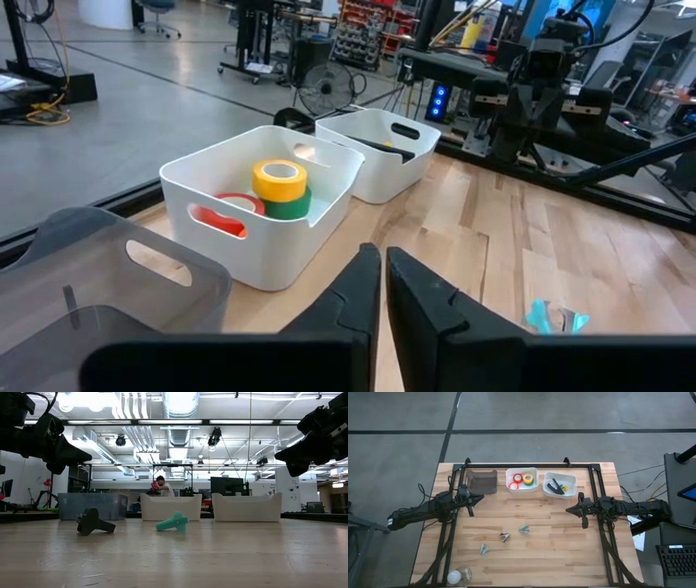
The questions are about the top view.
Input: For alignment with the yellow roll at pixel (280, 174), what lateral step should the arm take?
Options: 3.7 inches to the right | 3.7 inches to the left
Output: 3.7 inches to the left
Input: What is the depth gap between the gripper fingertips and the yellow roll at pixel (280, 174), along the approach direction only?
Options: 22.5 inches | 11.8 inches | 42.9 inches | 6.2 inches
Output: 11.8 inches
